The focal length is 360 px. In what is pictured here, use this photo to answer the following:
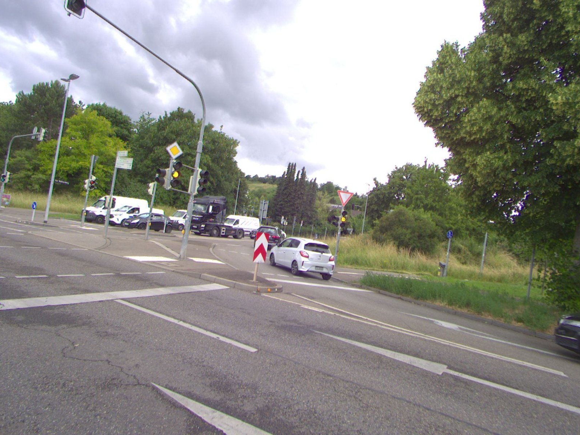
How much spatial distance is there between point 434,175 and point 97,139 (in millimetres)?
41066

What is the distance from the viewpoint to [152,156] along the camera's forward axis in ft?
180

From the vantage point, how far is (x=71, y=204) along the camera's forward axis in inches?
1619

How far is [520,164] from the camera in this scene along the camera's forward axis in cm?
1009

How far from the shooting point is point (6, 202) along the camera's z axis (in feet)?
107

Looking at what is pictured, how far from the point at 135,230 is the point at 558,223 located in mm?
23381

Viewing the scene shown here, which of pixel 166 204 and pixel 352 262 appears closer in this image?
pixel 352 262

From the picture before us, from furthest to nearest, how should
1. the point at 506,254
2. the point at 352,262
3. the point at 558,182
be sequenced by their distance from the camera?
the point at 506,254 > the point at 352,262 > the point at 558,182

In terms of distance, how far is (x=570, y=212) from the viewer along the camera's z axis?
10.3 metres

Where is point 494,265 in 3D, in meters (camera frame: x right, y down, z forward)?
(15.68, 3.57, 27.67)

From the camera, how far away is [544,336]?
8859 mm

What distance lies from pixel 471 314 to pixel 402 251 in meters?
13.9

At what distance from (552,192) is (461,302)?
15.4 ft

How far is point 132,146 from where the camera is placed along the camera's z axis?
60.2 m

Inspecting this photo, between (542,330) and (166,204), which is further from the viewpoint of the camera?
(166,204)

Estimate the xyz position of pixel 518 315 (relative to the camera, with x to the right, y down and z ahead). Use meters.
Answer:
(6.41, 2.66, 10.11)

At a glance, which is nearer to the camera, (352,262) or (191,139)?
(352,262)

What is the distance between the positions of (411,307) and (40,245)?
11599 mm

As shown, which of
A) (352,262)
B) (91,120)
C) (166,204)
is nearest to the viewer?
(352,262)

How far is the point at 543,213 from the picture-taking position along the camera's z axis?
40.1 ft

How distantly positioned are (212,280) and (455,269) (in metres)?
19.8

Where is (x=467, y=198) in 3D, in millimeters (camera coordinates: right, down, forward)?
(6110, -639, 12440)

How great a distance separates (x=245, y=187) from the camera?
7180cm
